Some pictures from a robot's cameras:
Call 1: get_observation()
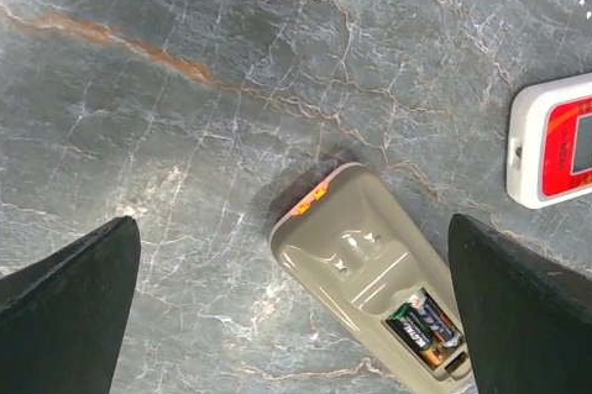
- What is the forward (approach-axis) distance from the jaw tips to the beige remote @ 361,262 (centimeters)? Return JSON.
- {"estimate_cm": 1.7}
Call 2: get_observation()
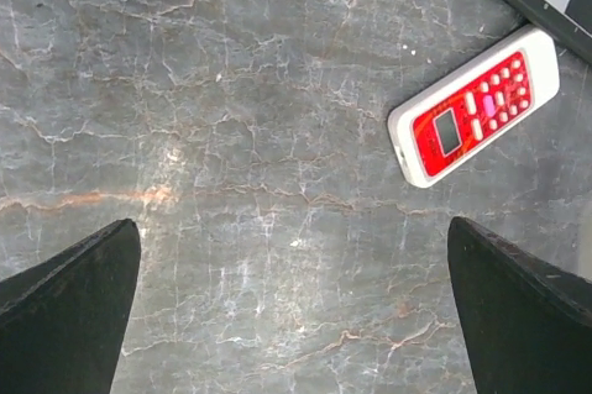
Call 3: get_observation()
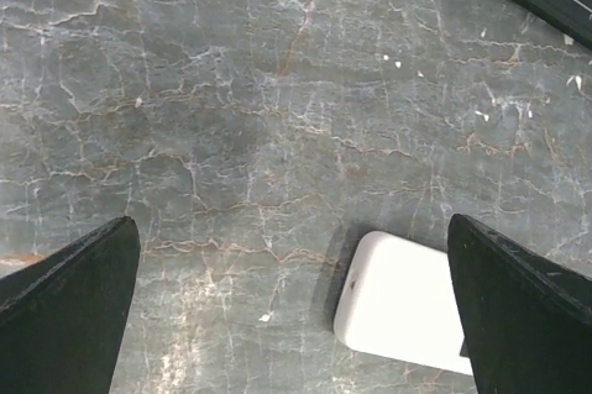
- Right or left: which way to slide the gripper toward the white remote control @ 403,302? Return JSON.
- {"estimate": "right"}
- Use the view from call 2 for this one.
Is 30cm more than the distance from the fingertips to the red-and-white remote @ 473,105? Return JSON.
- {"estimate": true}
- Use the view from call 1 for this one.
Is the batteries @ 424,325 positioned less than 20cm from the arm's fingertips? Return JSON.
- {"estimate": true}
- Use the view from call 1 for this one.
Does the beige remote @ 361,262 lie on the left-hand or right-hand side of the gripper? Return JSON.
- {"estimate": "right"}
